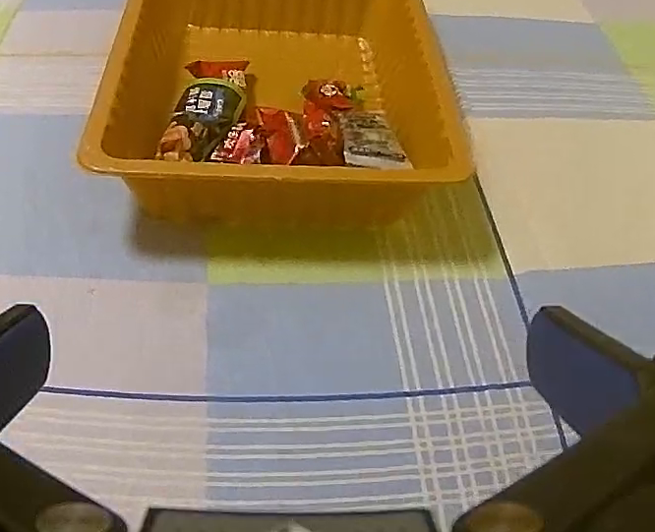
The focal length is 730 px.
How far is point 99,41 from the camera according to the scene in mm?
546

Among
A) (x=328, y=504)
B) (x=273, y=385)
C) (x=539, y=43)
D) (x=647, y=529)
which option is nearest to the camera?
(x=647, y=529)

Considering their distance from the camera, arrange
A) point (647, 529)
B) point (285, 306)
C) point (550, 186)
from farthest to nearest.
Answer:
point (550, 186) > point (285, 306) > point (647, 529)

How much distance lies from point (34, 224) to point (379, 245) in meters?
0.207

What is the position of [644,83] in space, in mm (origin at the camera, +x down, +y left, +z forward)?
(-146, -273, 571)

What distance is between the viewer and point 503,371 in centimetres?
38.4

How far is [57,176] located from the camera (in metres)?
0.446

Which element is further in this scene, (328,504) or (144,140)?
(144,140)

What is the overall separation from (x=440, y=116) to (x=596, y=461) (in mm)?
371

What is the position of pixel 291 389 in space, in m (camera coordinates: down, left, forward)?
(0.063, 0.017, 0.366)

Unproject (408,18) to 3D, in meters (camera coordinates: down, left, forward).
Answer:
(-0.178, -0.060, 0.508)

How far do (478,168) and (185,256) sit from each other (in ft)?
0.679

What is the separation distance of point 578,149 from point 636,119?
74 mm

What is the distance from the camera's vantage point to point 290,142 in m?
0.446

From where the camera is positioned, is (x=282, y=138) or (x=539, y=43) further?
(x=539, y=43)

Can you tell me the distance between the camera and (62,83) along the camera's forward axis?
1.671 ft

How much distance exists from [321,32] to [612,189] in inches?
10.47

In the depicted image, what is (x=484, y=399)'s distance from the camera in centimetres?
37.0

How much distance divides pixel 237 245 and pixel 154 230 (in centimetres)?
5.0

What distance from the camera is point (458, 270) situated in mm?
429

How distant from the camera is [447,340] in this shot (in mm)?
395

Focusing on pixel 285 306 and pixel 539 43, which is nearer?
pixel 285 306

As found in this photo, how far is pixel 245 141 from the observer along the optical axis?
0.458 meters
